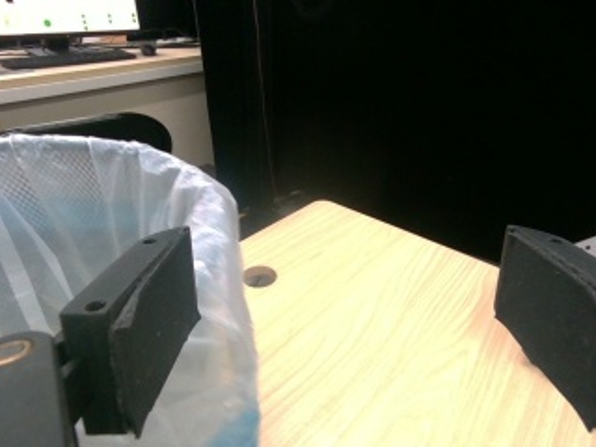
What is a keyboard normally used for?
Typing on a computer

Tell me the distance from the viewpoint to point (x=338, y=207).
0.751m

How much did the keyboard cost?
The photo can't show what the keyboard cost, so I can't tell.

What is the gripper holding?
The gripper's jaws are open and nothing is held between them.

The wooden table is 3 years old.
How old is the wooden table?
3 years old

